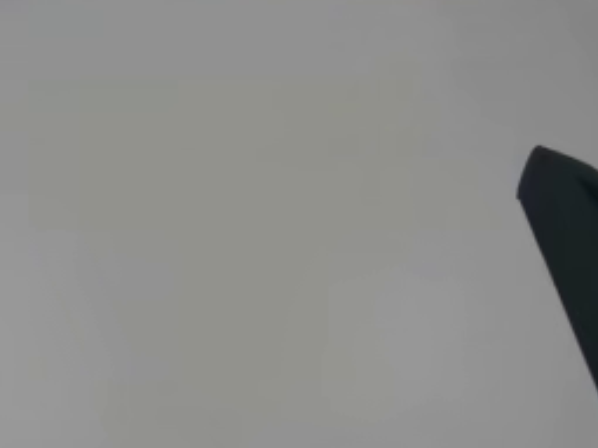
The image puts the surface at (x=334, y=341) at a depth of 27.8 cm.
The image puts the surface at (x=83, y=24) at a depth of 40.7 cm.
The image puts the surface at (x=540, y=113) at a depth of 39.0 cm.
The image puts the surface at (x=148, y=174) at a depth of 32.7 cm.
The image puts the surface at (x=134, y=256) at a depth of 29.4 cm.
